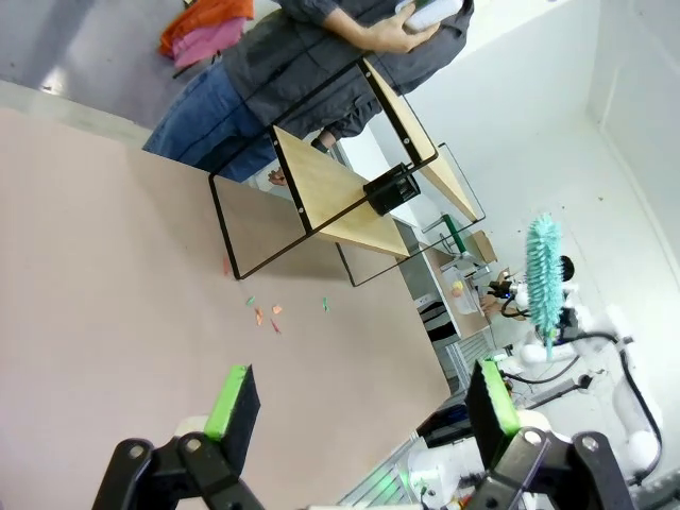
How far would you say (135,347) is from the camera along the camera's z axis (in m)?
0.406

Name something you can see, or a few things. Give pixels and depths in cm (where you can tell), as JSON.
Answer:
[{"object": "duster", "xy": [545, 277], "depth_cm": 75.9}, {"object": "shelf", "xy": [340, 191]}]

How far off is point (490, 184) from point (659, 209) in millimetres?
1353

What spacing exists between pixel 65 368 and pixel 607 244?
9.682 feet

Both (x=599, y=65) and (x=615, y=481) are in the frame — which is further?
(x=599, y=65)

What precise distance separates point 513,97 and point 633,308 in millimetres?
1665

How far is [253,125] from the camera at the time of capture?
2.686 ft

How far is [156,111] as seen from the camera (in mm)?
1551

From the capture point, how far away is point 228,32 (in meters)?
1.574

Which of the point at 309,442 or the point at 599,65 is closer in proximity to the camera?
the point at 309,442

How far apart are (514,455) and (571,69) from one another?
2840 mm

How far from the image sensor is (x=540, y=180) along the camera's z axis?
8.707ft

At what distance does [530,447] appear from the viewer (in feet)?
0.281

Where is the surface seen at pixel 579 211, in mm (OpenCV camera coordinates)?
(1710, -465, 2457)

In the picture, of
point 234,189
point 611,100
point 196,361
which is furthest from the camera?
point 611,100

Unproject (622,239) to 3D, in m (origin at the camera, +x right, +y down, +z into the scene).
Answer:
(1.958, -0.253, 2.253)

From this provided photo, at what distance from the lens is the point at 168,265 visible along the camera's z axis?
514 millimetres

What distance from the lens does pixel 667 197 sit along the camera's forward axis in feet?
6.087
